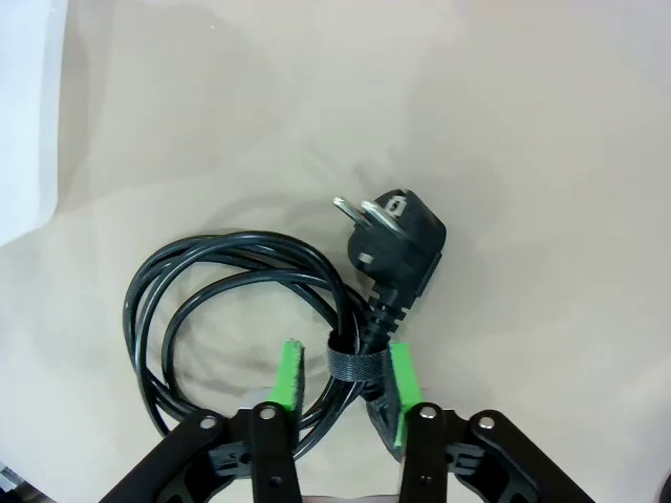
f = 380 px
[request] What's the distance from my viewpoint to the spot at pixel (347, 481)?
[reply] 21 cm
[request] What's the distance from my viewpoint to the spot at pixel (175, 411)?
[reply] 19 cm
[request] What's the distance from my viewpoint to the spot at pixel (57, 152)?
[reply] 18 cm
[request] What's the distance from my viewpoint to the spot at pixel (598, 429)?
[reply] 18 cm
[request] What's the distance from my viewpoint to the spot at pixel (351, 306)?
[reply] 16 cm
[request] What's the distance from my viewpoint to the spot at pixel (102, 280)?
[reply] 20 cm
